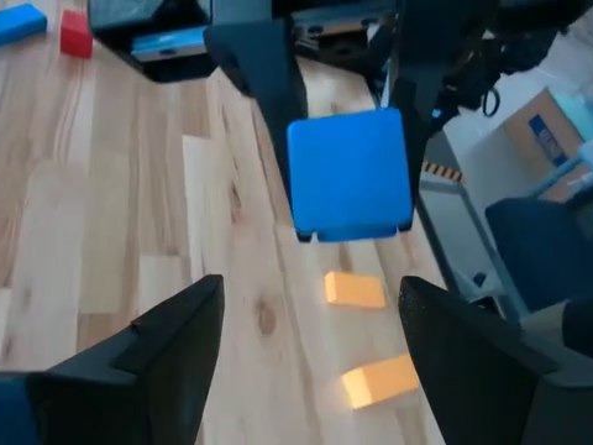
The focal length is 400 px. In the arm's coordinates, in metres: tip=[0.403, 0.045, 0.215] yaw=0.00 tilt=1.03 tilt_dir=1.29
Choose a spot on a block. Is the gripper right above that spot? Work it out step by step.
Block: pixel (349, 173)
Going straight down, the gripper lands at: (163, 427)
Offset right in the picture ≈ -0.003 m
Offset up in the picture ≈ 0.024 m
Picture right, in the arm's axes = (cos(yaw), sin(yaw)) = (cos(0.00), sin(0.00)) = (1.000, 0.000)
Picture up, in the arm's axes = (-sin(yaw), cos(yaw)) = (0.000, 1.000)
Move = offset right * picture right + offset up * picture up = -0.003 * (1.000, 0.000) + 0.024 * (0.000, 1.000) = (-0.003, 0.024) m
New position = tip + move = (0.403, 0.045) + (-0.003, 0.024) = (0.400, 0.069) m
Length of the move = sqrt((-0.003)^2 + 0.024^2) = 0.024 m
Lined up (within 0.02 m)? 0.024 >= 0.02, so no
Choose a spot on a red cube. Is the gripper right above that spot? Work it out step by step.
Red cube: pixel (74, 35)
Going straight down, the gripper lands at: (163, 427)
Offset right in the picture ≈ -0.155 m
Offset up in the picture ≈ 0.341 m
Picture right, in the arm's axes = (cos(yaw), sin(yaw)) = (cos(0.00), sin(0.00)) = (1.000, 0.000)
Picture up, in the arm's axes = (-sin(yaw), cos(yaw)) = (0.000, 1.000)
Move = offset right * picture right + offset up * picture up = -0.155 * (1.000, 0.000) + 0.341 * (0.000, 1.000) = (-0.155, 0.341) m
New position = tip + move = (0.403, 0.045) + (-0.155, 0.341) = (0.248, 0.386) m
Length of the move = sqrt((-0.155)^2 + 0.341^2) = 0.375 m
Lined up (within 0.02 m)? 0.375 >= 0.02, so no
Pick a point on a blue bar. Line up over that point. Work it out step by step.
Blue bar: pixel (3, 25)
Going straight down, the gripper lands at: (163, 427)
Offset right in the picture ≈ -0.213 m
Offset up in the picture ≈ 0.325 m
Picture right, in the arm's axes = (cos(yaw), sin(yaw)) = (cos(0.00), sin(0.00)) = (1.000, 0.000)
Picture up, in the arm's axes = (-sin(yaw), cos(yaw)) = (0.000, 1.000)
Move = offset right * picture right + offset up * picture up = -0.213 * (1.000, 0.000) + 0.325 * (0.000, 1.000) = (-0.213, 0.325) m
New position = tip + move = (0.403, 0.045) + (-0.213, 0.325) = (0.190, 0.370) m
Length of the move = sqrt((-0.213)^2 + 0.325^2) = 0.389 m
Lined up to begin with (within 0.02 m)? 0.389 >= 0.02, so no
